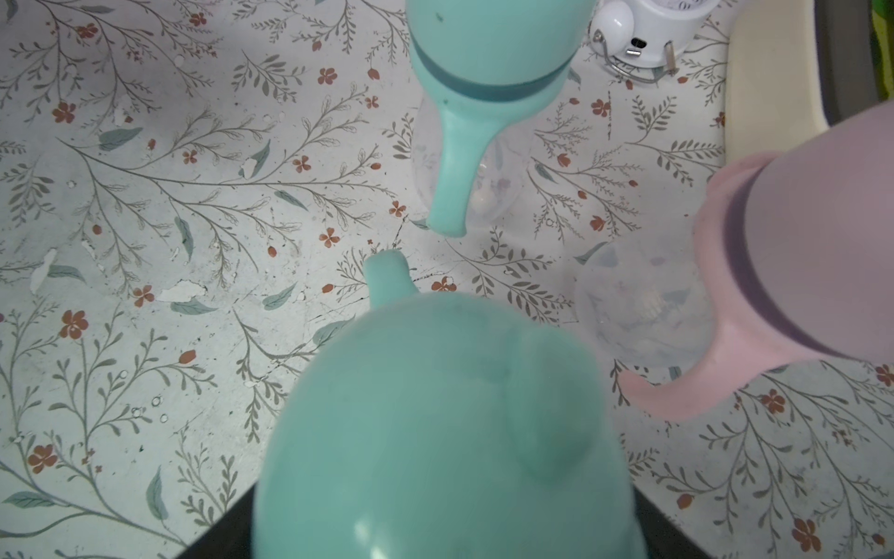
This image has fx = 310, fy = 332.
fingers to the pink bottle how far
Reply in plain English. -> Straight-line range from the fingertips to the pink bottle: 12.6 centimeters.
